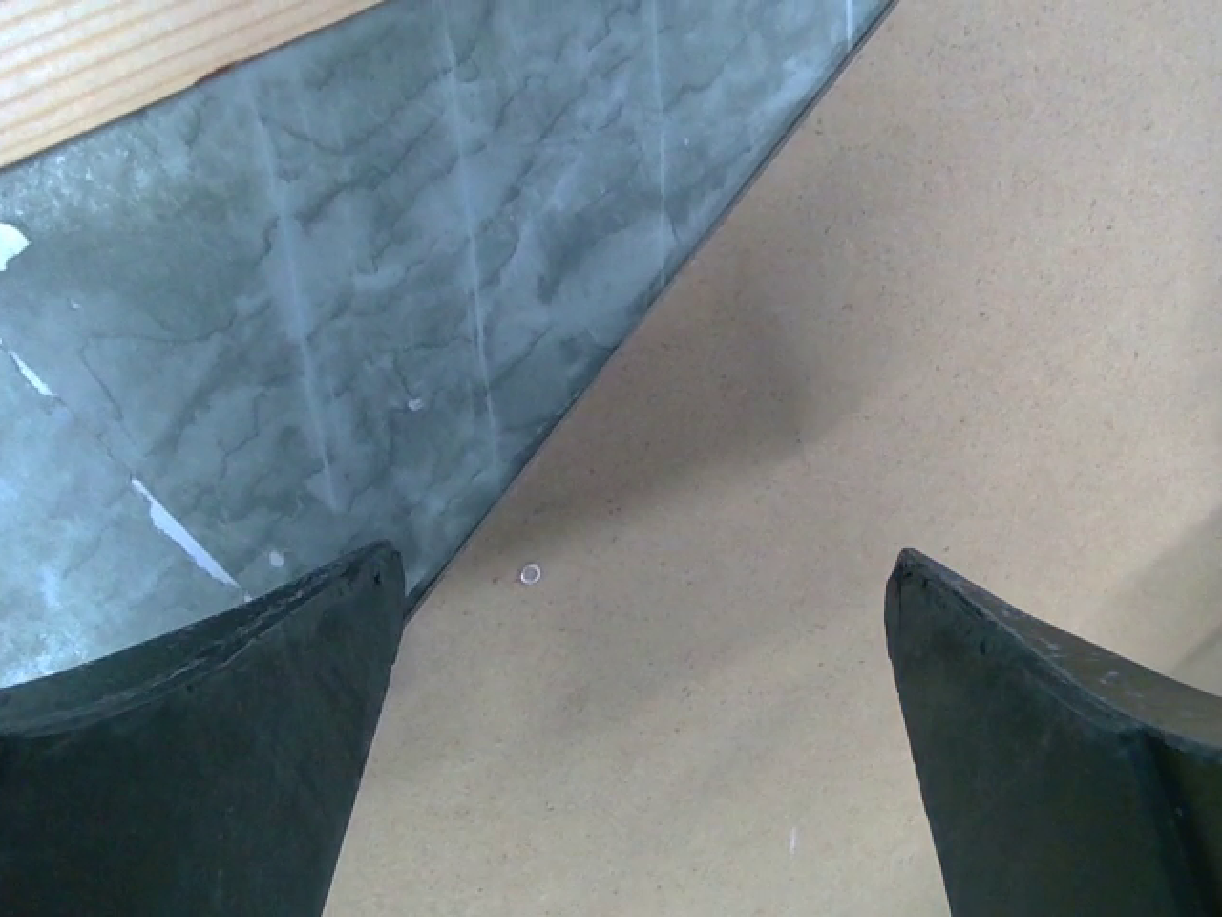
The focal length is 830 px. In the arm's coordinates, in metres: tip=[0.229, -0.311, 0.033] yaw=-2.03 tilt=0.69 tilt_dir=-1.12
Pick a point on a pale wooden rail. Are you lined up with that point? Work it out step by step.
Pale wooden rail: at (0, 75)
Spot straight below the gripper: (600, 519)
Error right in the picture ≈ -0.081 m
Error up in the picture ≈ 0.077 m
Picture right, in the arm's axes = (cos(yaw), sin(yaw)) = (cos(-2.03), sin(-2.03)) = (-0.443, -0.896)
Picture up, in the arm's axes = (-sin(yaw), cos(yaw)) = (0.896, -0.443)
Move = error right × picture right + error up × picture up = -0.081 × (-0.443, -0.896) + 0.077 × (0.896, -0.443) = (0.105, 0.038) m
New position = tip + move = (0.229, -0.311) + (0.105, 0.038) = (0.334, -0.273) m
Distance to move = √(0.105² + 0.038²) = 0.112 m
Lined up (within 0.02 m)? 0.112 ≥ 0.02, so no
